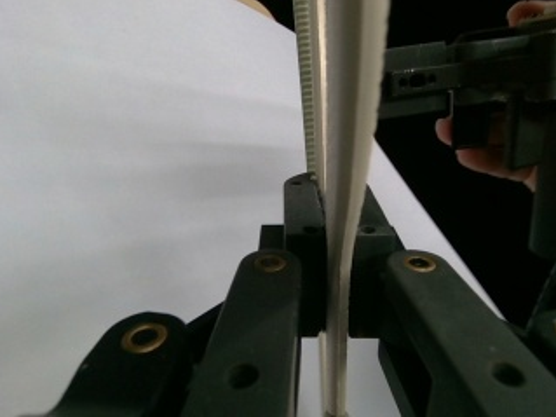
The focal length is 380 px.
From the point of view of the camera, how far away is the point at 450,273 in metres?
0.072

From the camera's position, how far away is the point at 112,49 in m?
0.258

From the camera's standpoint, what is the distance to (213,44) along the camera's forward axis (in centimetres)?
36.1

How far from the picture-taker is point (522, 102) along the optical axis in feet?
0.518

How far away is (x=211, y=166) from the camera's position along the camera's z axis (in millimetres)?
257

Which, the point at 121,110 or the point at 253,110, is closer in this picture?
the point at 121,110

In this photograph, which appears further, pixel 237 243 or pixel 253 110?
pixel 253 110

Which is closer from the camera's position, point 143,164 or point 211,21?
point 143,164

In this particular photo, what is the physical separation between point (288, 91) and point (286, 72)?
1.77 inches

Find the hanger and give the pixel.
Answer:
(340, 129)

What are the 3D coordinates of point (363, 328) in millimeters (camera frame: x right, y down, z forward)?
(20, 27, 85)

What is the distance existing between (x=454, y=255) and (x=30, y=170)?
1.340 feet

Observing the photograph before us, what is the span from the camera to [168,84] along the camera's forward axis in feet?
0.911

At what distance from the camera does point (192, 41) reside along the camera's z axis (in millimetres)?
338

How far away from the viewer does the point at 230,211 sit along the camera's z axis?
24.4 cm

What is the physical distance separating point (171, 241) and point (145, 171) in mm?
45

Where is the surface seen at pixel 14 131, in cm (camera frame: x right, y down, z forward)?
(-12.1, -3.5, 17.9)

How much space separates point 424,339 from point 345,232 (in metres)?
0.021
